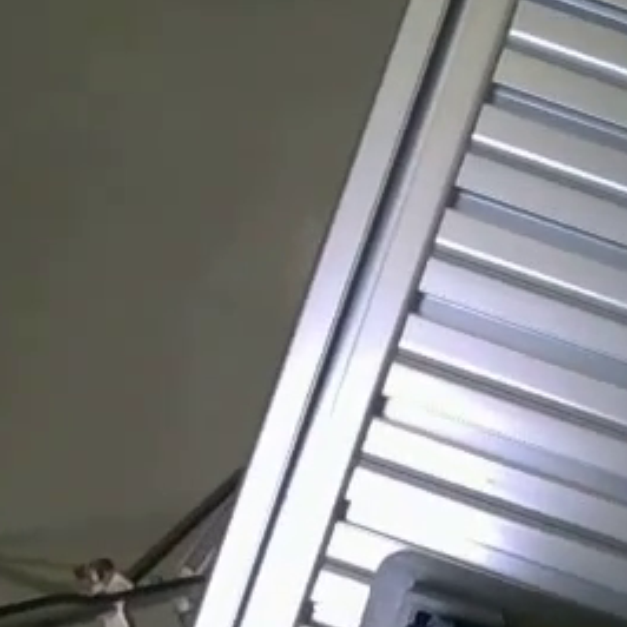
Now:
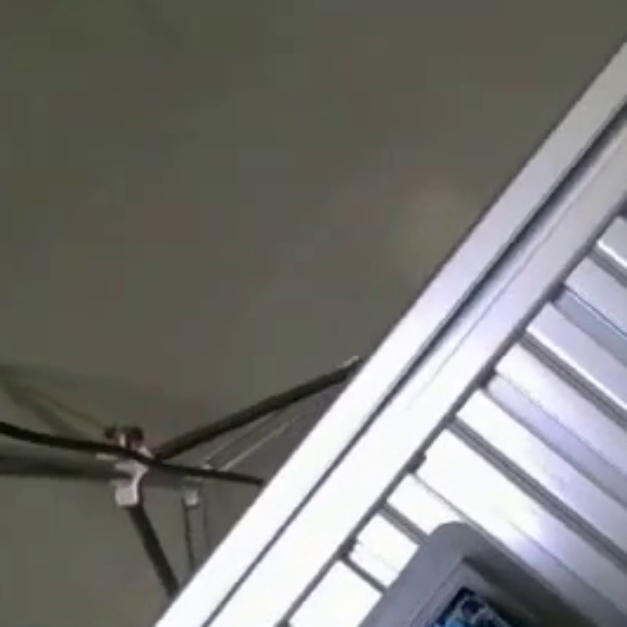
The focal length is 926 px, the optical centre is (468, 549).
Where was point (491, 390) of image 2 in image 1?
[388, 415]
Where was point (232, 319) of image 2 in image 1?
[163, 421]
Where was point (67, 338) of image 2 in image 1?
[15, 495]
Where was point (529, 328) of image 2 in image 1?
[401, 344]
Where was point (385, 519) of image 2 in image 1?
[331, 572]
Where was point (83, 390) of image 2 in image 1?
[48, 538]
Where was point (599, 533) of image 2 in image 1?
[549, 517]
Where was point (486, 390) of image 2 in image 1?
[383, 416]
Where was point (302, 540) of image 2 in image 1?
[263, 618]
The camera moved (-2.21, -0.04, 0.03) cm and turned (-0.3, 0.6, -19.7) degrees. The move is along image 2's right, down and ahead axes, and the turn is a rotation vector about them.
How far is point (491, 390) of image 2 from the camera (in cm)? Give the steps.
Match in image 1: (388, 415)
Lens distortion: small
Without the rotation = (388, 415) rotated by (0.3, -0.6, 19.7) degrees = (429, 389)
Shift in x = 429 - 491 = -62 px
Pixels from centre = 429 - 468 = -39 px
Depth = (focal length * move right - pixels from centre * move ahead) / shift = (926 * (-2.21) - (-39) * 0.03) / (-62) = (-2046.46 - (-1.17)) / (-62) = -2045.29 / (-62) = 33.0 cm
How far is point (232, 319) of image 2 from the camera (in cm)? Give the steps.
Match in image 1: (163, 421)
Lens distortion: small
Without the rotation = (163, 421) rotated by (0.3, -0.6, 19.7) degrees = (214, 318)
Shift in x = 214 - 232 = -18 px
Pixels from centre = 214 - 468 = -254 px
Depth = (focal length * move right - pixels from centre * move ahead) / shift = (926 * (-2.21) - (-254) * 0.03) / (-18) = (-2046.46 - (-7.62)) / (-18) = -2038.84 / (-18) = 113.3 cm
